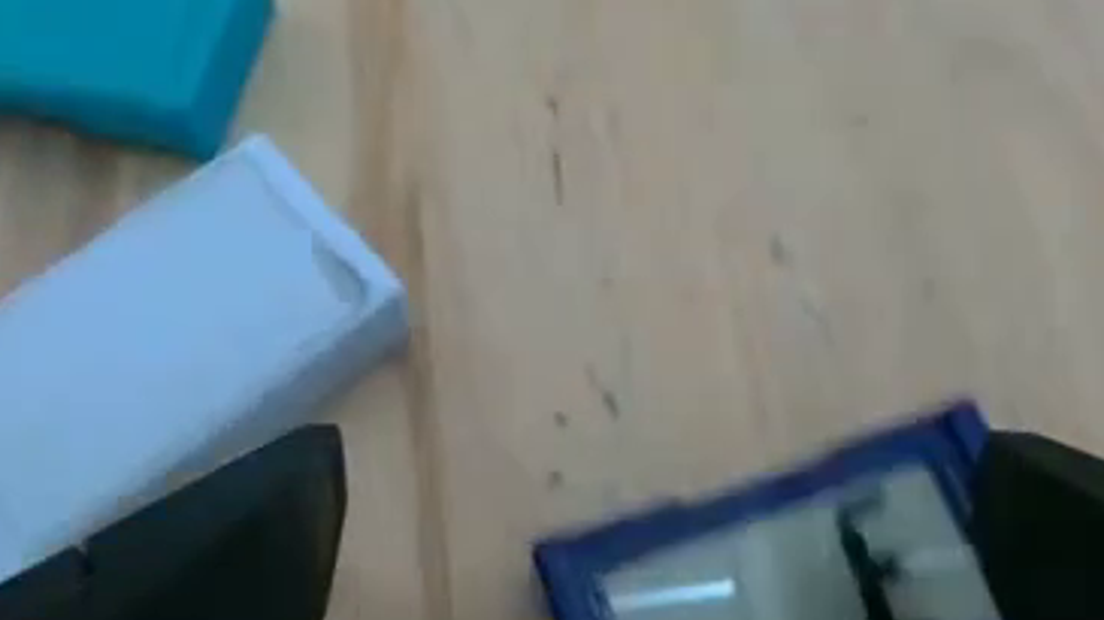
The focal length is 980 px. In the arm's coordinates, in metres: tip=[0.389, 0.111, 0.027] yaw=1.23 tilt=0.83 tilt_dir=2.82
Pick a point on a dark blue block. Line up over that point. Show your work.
Dark blue block: at (796, 609)
Where the gripper would land: (645, 497)
Gap right in the image ≈ 0.018 m
Gap up in the image ≈ -0.014 m
Image right, in the arm's axes = (cos(yaw), sin(yaw)) = (cos(1.23), sin(1.23)) = (0.334, 0.942)
Image up, in the arm's axes = (-sin(yaw), cos(yaw)) = (-0.942, 0.334)
Move = gap right * image right + gap up * image up = 0.018 * (0.334, 0.942) + (-0.014) * (-0.942, 0.334) = (0.019, 0.012) m
Target = tip + move = (0.389, 0.111) + (0.019, 0.012) = (0.408, 0.123) m
Length of the move = sqrt(0.019^2 + 0.012^2) = 0.022 m
Lined up to begin with (within 0.02 m)? 0.022 >= 0.02, so no
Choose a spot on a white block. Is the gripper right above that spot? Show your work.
White block: at (131, 397)
Where the gripper would land: (645, 497)
Gap right in the image ≈ -0.064 m
Gap up in the image ≈ 0.010 m
Image right, in the arm's axes = (cos(yaw), sin(yaw)) = (cos(1.23), sin(1.23)) = (0.334, 0.942)
Image up, in the arm's axes = (-sin(yaw), cos(yaw)) = (-0.942, 0.334)
Move = gap right * image right + gap up * image up = -0.064 * (0.334, 0.942) + 0.010 * (-0.942, 0.334) = (-0.031, -0.057) m
Target = tip + move = (0.389, 0.111) + (-0.031, -0.057) = (0.358, 0.054) m
Length of the move = sqrt((-0.031)^2 + (-0.057)^2) = 0.065 m
Lined up (within 0.02 m)? 0.065 >= 0.02, so no
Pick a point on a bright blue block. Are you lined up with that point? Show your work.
Bright blue block: at (40, 13)
Where the gripper would land: (645, 497)
Gap right in the image ≈ -0.089 m
Gap up in the image ≈ 0.069 m
Image right, in the arm's axes = (cos(yaw), sin(yaw)) = (cos(1.23), sin(1.23)) = (0.334, 0.942)
Image up, in the arm's axes = (-sin(yaw), cos(yaw)) = (-0.942, 0.334)
Move = gap right * image right + gap up * image up = -0.089 * (0.334, 0.942) + 0.069 * (-0.942, 0.334) = (-0.095, -0.061) m
Target = tip + move = (0.389, 0.111) + (-0.095, -0.061) = (0.294, 0.050) m
Length of the move = sqrt((-0.095)^2 + (-0.061)^2) = 0.113 m
Lined up (within 0.02 m)? 0.113 >= 0.02, so no
